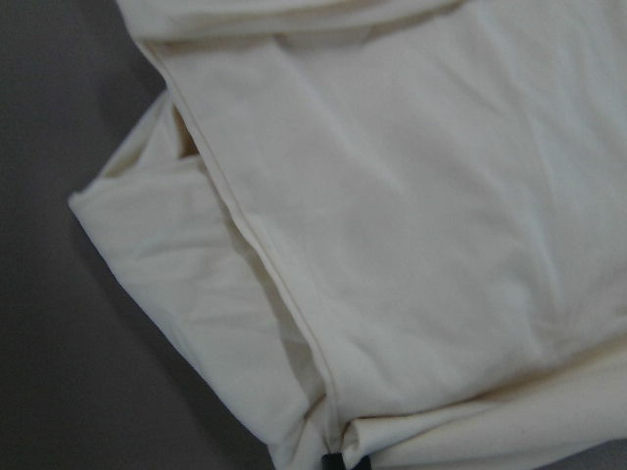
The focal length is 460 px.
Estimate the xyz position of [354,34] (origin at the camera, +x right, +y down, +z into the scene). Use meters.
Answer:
(0.016, -0.083, 0.186)

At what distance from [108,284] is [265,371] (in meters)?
0.07

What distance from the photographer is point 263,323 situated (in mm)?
162

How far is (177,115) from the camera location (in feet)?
0.58

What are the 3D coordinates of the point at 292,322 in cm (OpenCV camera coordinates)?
(-0.8, 3.0, 16.3)

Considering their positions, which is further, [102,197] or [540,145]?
[540,145]

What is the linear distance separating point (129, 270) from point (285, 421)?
0.248 ft

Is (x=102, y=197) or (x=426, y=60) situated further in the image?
(x=426, y=60)

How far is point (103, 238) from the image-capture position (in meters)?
0.16

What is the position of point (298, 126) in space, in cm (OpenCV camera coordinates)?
(-0.6, -4.3, 17.7)

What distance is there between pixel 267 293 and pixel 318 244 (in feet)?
0.09

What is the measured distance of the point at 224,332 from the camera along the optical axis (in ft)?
0.53

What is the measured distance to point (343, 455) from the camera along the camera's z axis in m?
0.16

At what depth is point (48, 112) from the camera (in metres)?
0.18

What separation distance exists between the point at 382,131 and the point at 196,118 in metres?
0.07

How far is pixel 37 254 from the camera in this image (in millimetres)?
177

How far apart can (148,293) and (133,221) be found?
0.03m

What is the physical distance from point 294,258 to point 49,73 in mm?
122

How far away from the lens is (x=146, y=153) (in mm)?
176

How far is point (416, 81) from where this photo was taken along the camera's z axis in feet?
0.61
